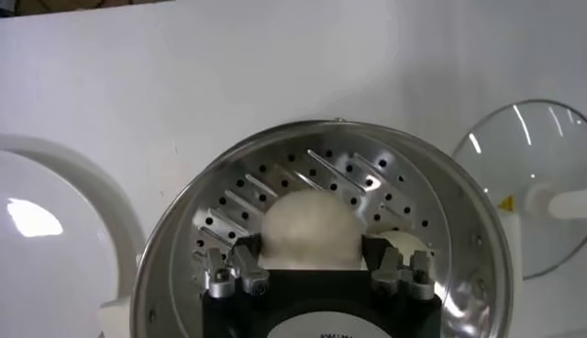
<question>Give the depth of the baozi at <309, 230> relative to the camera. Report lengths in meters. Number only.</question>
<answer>0.219</answer>
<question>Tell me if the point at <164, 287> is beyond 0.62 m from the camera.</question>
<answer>Nope</answer>
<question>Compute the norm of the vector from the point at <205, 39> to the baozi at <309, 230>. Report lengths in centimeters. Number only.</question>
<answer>30.4</answer>
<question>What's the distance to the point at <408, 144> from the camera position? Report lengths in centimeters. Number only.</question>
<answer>21.8</answer>
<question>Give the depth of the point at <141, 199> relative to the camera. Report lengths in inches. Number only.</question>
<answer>16.1</answer>
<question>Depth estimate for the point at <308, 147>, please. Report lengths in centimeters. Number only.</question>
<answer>27.8</answer>
